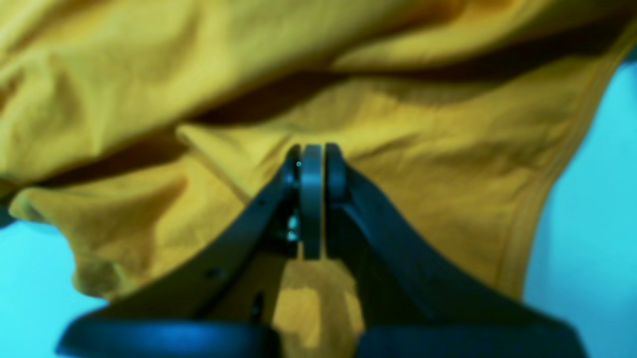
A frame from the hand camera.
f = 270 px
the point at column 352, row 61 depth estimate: 0.137 meters
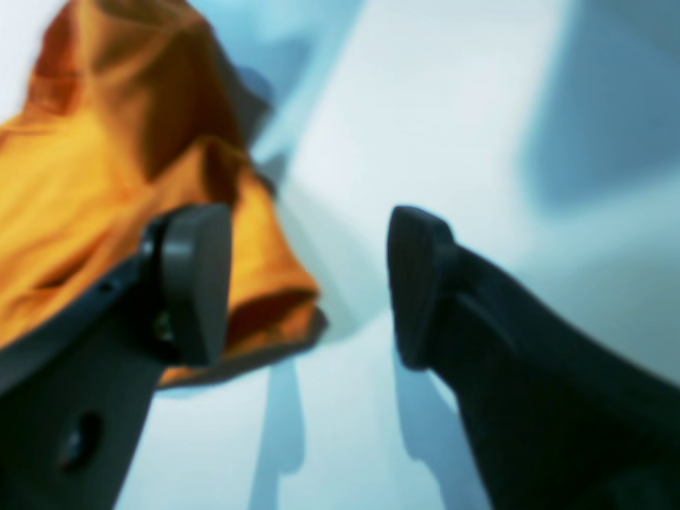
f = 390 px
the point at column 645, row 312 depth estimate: 0.151 meters
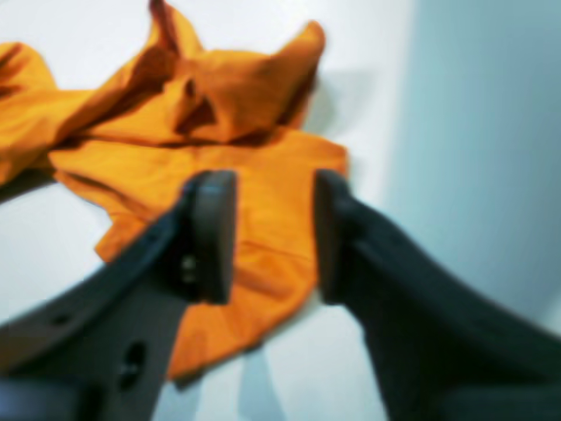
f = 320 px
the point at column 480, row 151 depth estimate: 0.219 meters
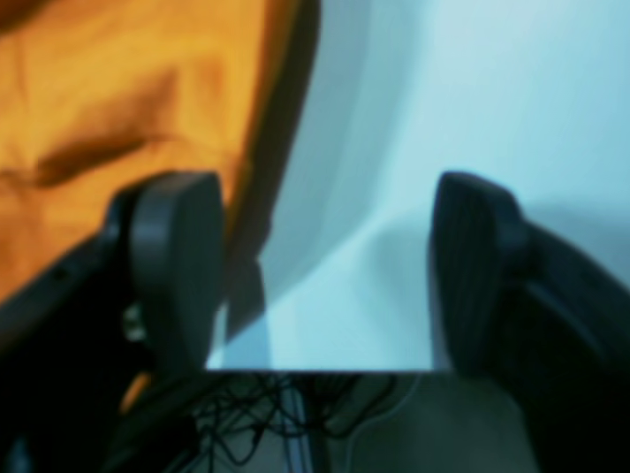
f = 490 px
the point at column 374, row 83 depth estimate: 0.142 meters
